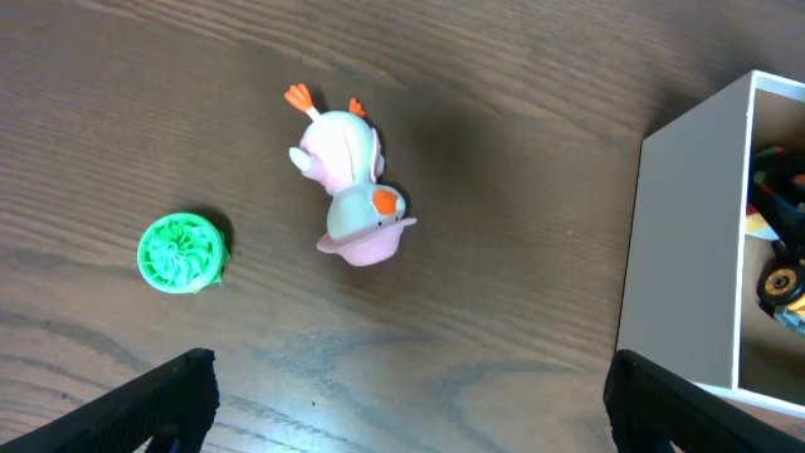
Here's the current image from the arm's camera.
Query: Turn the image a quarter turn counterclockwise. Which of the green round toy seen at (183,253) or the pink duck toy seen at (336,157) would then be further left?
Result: The pink duck toy.
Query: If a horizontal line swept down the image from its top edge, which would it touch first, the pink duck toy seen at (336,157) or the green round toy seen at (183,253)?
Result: The pink duck toy.
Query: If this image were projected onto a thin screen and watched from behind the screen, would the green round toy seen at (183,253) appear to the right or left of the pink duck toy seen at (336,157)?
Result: Right.
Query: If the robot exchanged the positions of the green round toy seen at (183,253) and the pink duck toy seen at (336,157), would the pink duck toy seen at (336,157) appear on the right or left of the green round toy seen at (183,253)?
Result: Left.
